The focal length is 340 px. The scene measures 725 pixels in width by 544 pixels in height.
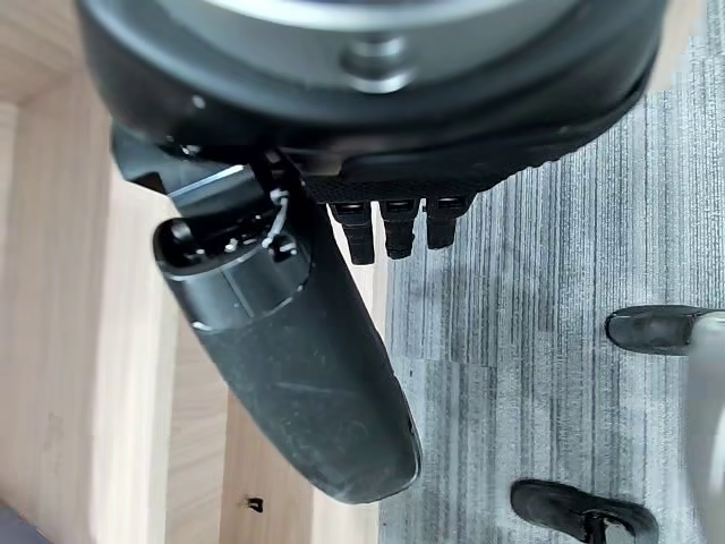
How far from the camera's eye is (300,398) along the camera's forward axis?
0.070m

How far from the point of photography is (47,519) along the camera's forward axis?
1.067 feet

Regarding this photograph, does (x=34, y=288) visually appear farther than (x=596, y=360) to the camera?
No

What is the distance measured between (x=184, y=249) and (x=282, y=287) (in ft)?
0.063

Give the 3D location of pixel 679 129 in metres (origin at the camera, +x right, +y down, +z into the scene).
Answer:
(0.473, -0.229, 0.505)

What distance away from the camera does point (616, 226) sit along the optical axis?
0.525 metres

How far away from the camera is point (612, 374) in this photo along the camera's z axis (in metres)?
0.512

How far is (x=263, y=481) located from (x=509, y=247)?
2.038ft

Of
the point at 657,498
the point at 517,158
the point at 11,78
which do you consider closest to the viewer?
the point at 517,158

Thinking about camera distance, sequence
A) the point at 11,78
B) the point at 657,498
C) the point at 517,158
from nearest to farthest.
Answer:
the point at 517,158 → the point at 11,78 → the point at 657,498

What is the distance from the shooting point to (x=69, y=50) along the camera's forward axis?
323 mm

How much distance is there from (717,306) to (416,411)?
1.536ft

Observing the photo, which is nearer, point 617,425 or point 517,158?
point 517,158

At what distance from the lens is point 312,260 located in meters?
0.064

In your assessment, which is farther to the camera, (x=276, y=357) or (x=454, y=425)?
(x=454, y=425)

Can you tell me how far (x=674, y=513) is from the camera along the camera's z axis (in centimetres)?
46.5

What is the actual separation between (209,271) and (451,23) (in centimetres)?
4.8

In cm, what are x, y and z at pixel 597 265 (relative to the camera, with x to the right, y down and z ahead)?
(36.6, -2.8, 53.1)

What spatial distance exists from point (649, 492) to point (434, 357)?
0.348m

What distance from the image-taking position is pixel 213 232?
0.063m

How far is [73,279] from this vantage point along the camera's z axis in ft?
1.100

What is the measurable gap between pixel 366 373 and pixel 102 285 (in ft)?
1.102

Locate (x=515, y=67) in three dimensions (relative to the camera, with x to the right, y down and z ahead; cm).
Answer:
(2.0, -2.8, 4.5)
